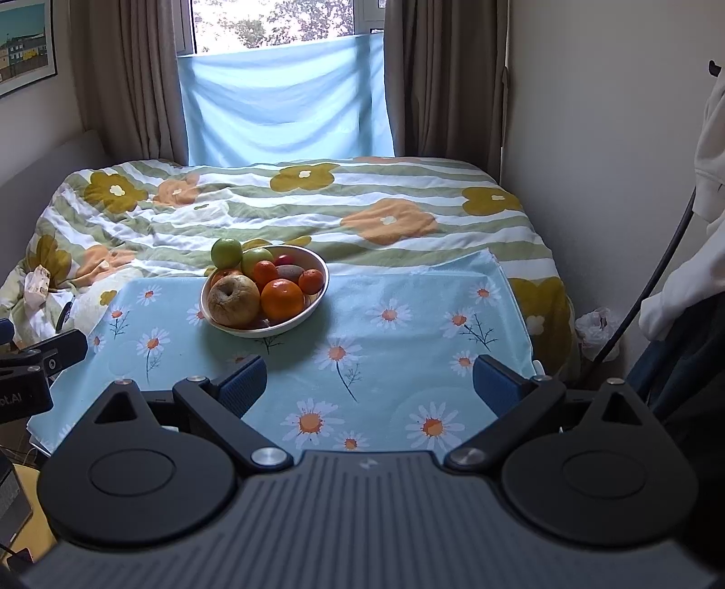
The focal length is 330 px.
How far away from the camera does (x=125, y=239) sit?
1046mm

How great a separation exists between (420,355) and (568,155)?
0.936 meters

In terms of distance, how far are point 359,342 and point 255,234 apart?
71.0cm

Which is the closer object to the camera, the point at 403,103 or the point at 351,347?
the point at 351,347

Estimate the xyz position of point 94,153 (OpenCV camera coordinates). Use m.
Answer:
(-1.488, -0.681, 1.300)

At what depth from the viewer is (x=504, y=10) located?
3.438 ft

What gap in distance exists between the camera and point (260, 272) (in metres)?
0.476

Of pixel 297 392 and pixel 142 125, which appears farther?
pixel 142 125

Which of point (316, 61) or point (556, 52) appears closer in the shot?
point (556, 52)

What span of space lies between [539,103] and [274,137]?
1.311 meters

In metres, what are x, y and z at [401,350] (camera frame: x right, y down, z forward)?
(0.045, 0.094, 0.432)

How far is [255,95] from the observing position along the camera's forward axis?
1516 millimetres

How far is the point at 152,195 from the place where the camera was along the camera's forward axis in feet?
4.213

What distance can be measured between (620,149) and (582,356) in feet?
1.890

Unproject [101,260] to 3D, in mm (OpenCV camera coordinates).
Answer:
(-946, -63, 933)

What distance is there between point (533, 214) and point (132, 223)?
1.626 meters

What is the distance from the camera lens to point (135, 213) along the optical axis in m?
1.146

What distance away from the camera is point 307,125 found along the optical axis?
1634 mm

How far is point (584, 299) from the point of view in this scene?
91.6 centimetres

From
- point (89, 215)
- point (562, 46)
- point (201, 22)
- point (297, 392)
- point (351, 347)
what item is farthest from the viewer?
point (201, 22)

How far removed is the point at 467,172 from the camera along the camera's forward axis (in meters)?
1.365

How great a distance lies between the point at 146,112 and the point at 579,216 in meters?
1.998

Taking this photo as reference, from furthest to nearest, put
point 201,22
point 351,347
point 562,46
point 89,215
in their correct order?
point 201,22
point 89,215
point 562,46
point 351,347
